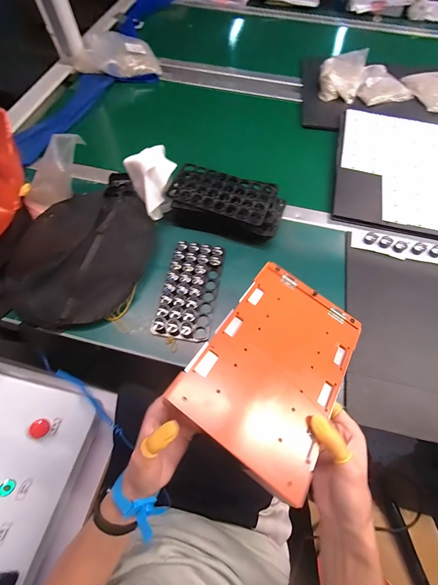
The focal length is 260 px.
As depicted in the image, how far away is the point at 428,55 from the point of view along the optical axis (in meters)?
1.041

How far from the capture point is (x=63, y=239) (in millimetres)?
478

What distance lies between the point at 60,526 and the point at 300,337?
55.2 cm

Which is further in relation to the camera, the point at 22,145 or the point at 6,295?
the point at 22,145

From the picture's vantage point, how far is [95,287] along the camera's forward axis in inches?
18.29

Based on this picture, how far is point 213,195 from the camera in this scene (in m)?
0.502

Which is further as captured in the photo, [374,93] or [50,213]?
[374,93]

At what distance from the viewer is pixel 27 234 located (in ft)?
1.556

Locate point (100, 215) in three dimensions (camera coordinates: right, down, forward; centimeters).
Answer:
(-23.1, -15.0, 50.1)

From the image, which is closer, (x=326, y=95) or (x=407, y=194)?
(x=407, y=194)

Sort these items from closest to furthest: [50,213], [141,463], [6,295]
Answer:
1. [141,463]
2. [6,295]
3. [50,213]

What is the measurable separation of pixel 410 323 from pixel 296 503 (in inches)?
22.31

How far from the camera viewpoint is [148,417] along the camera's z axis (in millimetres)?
308

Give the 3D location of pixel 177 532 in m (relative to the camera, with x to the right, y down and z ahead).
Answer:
(-0.066, 0.381, 0.411)

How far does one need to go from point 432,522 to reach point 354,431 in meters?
0.798

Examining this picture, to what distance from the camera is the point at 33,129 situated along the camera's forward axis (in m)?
0.662

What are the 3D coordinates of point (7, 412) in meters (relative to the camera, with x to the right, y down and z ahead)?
(-0.339, 0.192, 0.415)

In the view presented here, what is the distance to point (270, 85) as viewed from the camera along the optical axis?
0.759m

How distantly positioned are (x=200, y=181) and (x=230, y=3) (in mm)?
1021

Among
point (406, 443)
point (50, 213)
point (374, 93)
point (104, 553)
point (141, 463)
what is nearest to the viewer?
point (141, 463)

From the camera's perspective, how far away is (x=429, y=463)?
38.67 inches

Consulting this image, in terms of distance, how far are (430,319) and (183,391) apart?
625 millimetres

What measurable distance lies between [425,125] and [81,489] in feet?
3.686
